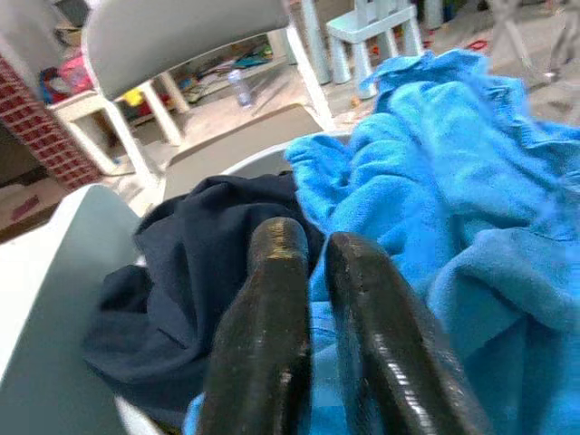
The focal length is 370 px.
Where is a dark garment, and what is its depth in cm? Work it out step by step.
Pixel: (148, 342)
Edges: (109, 384), (287, 174)
Span in the image = √((287 − 109)² + (384 − 174)²) = 275 px
True span ≈ 16.9 cm
Distance = focal length × true span ÷ span in the image = 370 × 16.9 ÷ 275 = 22.7 cm
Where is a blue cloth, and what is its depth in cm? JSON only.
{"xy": [464, 185], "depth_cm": 16.3}
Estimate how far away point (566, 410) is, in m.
0.103
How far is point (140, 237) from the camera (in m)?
0.225
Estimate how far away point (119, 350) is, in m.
0.227
